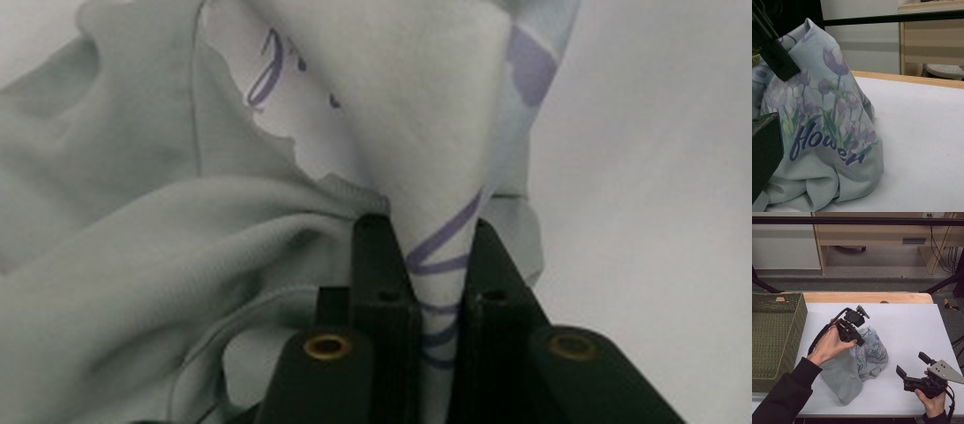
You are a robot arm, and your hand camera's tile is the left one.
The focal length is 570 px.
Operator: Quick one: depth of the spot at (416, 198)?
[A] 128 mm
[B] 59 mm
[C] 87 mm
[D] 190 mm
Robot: C
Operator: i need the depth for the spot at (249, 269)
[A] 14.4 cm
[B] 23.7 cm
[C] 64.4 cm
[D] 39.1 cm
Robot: A
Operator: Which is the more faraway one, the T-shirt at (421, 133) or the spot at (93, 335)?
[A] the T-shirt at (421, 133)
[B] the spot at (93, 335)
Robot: B
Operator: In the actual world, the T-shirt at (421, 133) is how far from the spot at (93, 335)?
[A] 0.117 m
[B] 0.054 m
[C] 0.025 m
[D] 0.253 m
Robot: A
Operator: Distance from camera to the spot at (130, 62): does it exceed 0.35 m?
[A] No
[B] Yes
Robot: A
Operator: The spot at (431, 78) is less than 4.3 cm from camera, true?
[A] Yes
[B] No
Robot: B
